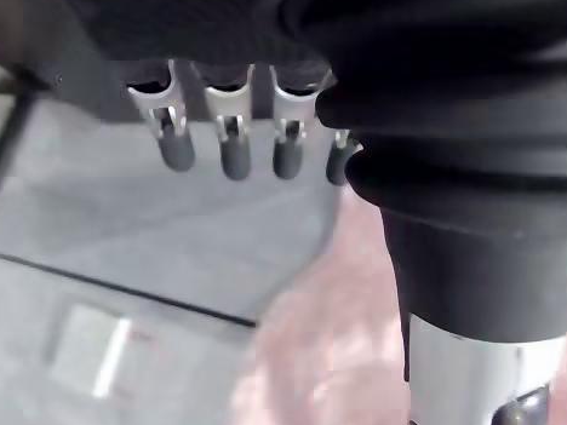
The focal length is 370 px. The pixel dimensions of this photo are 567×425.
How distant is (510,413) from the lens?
6.1 centimetres

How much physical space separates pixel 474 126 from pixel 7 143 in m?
0.776

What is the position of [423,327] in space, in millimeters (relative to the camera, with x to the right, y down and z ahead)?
(27, 22, 71)

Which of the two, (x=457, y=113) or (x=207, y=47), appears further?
(x=207, y=47)

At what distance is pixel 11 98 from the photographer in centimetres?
63.8

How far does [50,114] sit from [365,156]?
2.328 ft

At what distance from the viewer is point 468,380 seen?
0.065 meters

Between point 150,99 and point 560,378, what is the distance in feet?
0.729

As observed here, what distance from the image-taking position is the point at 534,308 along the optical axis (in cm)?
5.8

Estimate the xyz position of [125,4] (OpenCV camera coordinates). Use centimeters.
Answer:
(-3.2, -4.2, 7.7)

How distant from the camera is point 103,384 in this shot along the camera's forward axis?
1.235 ft

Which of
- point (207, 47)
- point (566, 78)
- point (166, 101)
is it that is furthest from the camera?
point (166, 101)

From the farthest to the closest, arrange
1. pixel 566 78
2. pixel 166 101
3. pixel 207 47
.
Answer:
pixel 166 101, pixel 207 47, pixel 566 78

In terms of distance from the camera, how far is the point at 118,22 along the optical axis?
0.082 m

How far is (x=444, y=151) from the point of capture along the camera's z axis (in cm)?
5.7

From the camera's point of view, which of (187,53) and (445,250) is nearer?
(445,250)

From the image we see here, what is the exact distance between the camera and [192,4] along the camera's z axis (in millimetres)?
76

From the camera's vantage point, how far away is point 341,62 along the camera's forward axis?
6.5 centimetres

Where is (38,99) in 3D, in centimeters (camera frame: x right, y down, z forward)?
(-43.6, -19.8, 65.3)

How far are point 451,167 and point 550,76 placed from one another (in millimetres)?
15

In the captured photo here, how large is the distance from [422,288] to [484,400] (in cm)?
2.2

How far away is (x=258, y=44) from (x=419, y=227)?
5.1 cm
